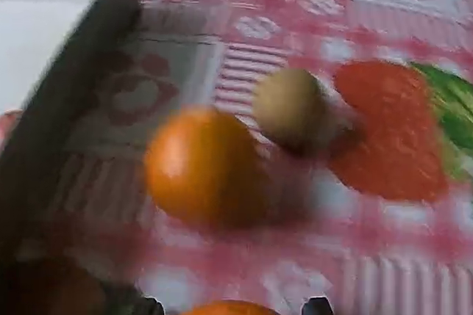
### Planning a pinch grasp on the brown kiwi: how wide is it? [meters] Number only.
0.027

### I'm wondering how far the brown kiwi located at <291, 108> is from the grey tray located at <52, 104>. [meters] Number only.
0.083

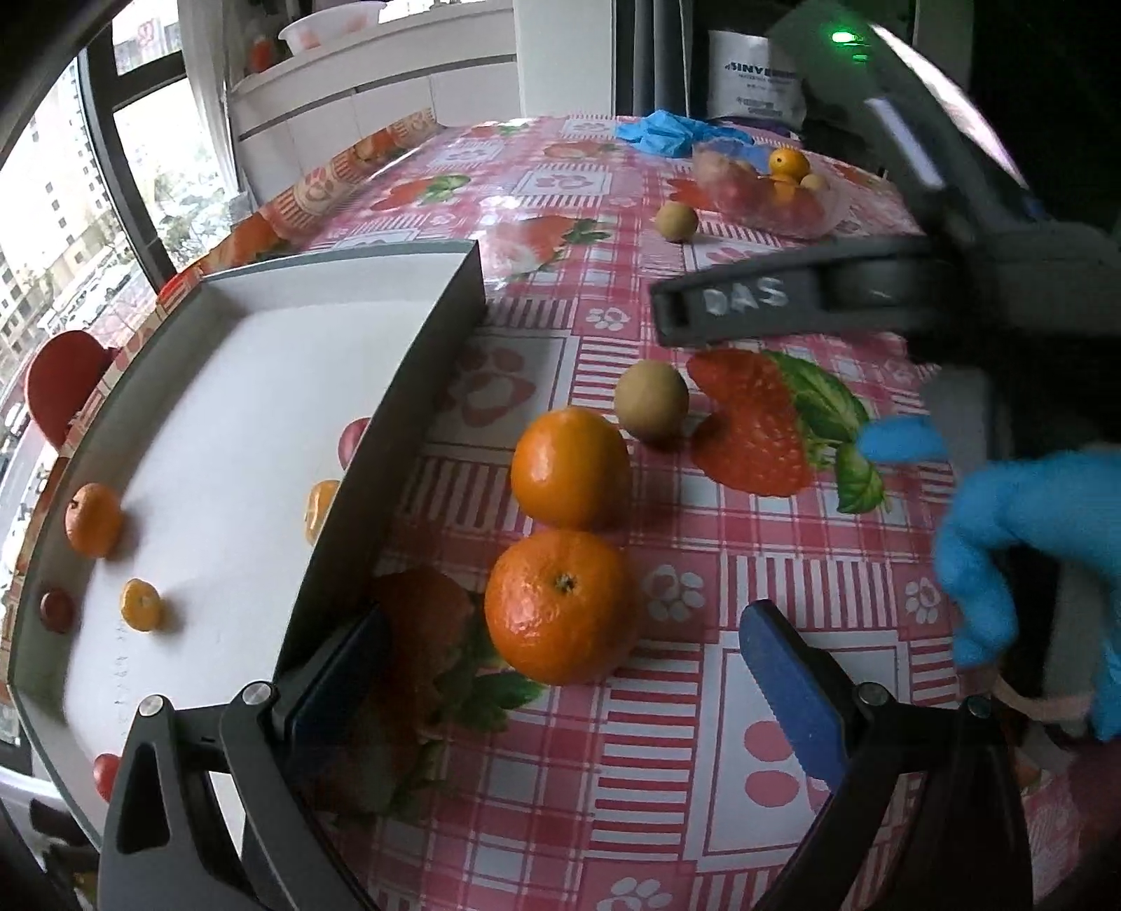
### I'm wondering how far the grey tray located at <393, 421> is from the brown kiwi located at <652, 400>. [meters] Number only.
0.083

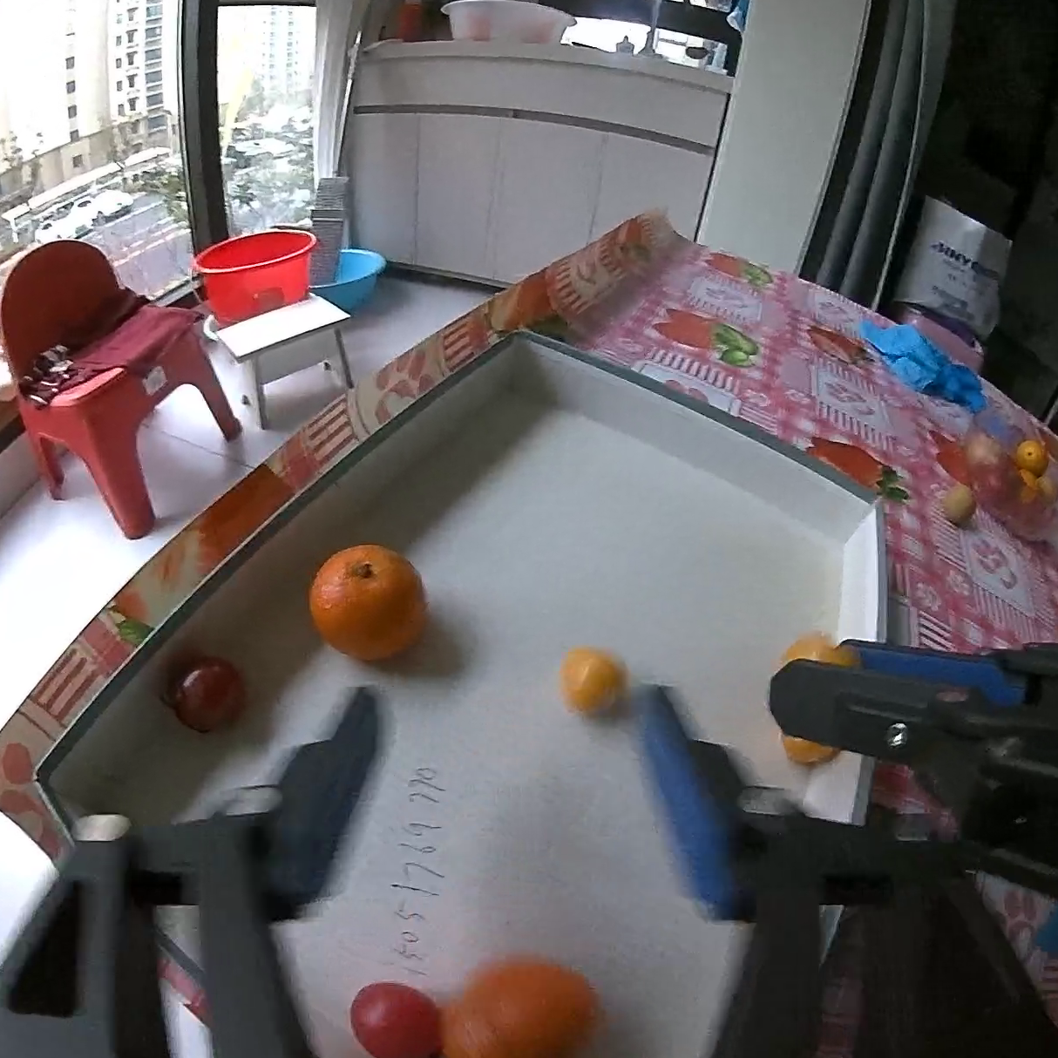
### I'm wondering how far the dark red fruit located at <207, 692> is from the shallow white box located at <868, 573>. [meters] Number only.
0.259

